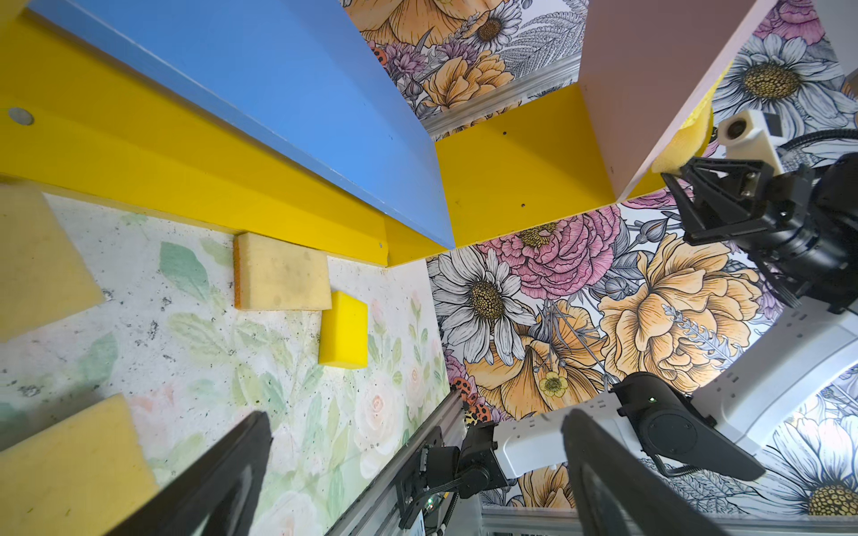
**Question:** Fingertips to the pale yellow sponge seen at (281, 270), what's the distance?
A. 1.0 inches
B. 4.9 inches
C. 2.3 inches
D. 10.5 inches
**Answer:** D

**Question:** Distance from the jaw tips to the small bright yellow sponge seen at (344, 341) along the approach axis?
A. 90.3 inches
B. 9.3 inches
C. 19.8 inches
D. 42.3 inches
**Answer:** B

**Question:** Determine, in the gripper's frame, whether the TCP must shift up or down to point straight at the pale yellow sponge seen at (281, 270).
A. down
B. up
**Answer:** A

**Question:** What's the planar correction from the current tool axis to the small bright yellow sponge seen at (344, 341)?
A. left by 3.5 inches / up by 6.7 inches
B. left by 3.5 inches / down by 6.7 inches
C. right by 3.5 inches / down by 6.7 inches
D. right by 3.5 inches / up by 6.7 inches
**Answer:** B

